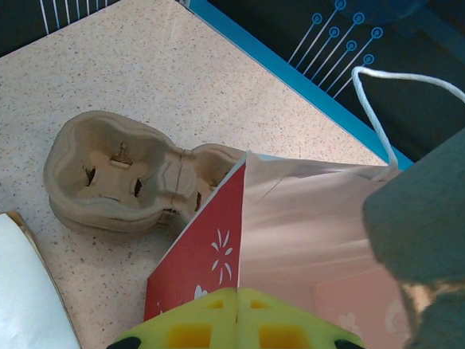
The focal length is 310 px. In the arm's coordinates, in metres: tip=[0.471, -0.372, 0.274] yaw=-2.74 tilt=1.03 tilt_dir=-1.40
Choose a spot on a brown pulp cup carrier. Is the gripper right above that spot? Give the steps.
Brown pulp cup carrier: pixel (118, 179)
Spot straight below the gripper: (144, 346)
Offset right in the image ≈ -0.054 m
Offset up in the image ≈ 0.146 m
Image right, in the arm's axes = (cos(yaw), sin(yaw)) = (cos(-2.74), sin(-2.74)) = (-0.920, -0.391)
Image up, in the arm's axes = (-sin(yaw), cos(yaw)) = (0.391, -0.920)
Move = offset right · image right + offset up · image up = -0.054 · (-0.920, -0.391) + 0.146 · (0.391, -0.920) = (0.107, -0.113) m
Target = tip + move = (0.471, -0.372) + (0.107, -0.113) = (0.578, -0.485) m
Distance to move = √(0.107² + (-0.113)²) = 0.156 m
Lined up (within 0.02 m)? 0.156 ≥ 0.02, so no
